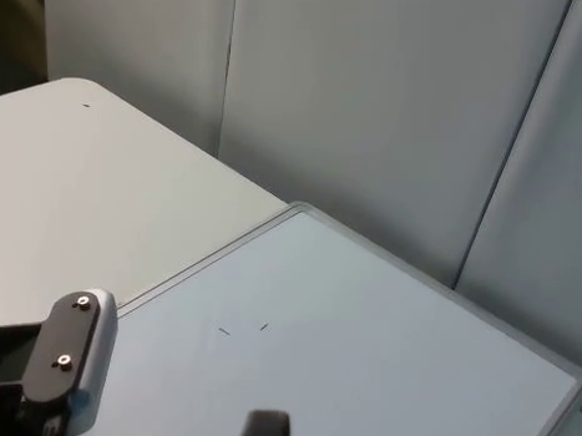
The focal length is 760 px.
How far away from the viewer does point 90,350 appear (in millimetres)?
373

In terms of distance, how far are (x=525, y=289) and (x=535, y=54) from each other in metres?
0.247

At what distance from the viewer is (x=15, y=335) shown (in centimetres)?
39.5

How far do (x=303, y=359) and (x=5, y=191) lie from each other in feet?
1.321

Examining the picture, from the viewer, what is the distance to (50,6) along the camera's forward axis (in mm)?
1210

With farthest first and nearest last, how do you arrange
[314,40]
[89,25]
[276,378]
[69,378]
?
1. [89,25]
2. [314,40]
3. [276,378]
4. [69,378]

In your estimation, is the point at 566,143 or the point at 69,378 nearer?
the point at 69,378

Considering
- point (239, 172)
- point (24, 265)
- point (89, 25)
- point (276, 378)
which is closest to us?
point (276, 378)

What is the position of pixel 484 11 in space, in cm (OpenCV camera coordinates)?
(18.1, -19.3, 73.4)

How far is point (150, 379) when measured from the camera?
0.673 meters

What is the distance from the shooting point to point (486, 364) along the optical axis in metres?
0.760

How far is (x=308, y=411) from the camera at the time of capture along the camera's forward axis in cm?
67.2

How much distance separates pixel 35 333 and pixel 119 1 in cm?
79.3

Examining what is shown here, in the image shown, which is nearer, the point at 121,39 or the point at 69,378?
the point at 69,378

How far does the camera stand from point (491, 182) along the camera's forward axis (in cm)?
79.4

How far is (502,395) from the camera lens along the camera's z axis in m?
0.729

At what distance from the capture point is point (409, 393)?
0.712 metres

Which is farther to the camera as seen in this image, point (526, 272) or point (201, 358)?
point (526, 272)

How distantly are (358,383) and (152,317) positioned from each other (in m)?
0.209

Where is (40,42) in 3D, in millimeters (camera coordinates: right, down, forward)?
(-586, -409, 1809)

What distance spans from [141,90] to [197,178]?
0.249 metres

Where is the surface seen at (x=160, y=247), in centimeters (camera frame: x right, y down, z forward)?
(-14.4, 3.2, 83.3)

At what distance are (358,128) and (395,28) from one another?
0.127 m
